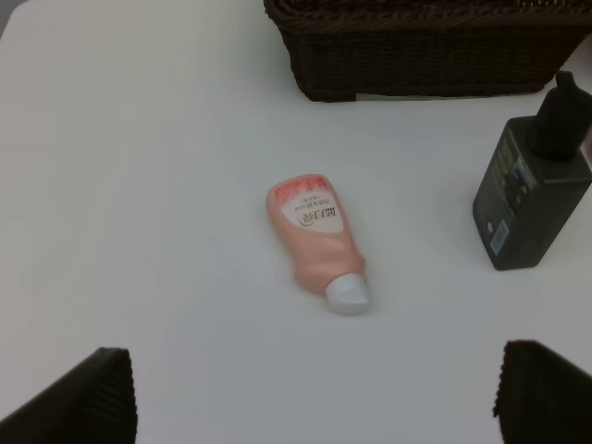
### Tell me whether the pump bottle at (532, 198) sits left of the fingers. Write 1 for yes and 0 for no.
0

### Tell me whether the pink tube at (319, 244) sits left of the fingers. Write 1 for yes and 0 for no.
0

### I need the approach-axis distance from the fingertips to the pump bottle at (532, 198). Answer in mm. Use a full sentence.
Measured along the approach axis, the fingertips are short of the pump bottle at (532, 198) by 229mm.

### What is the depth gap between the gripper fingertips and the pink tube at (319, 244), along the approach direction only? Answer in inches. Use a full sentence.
Moving straight along its axis, the tool tip reaches the level of the pink tube at (319, 244) after 10.2in.

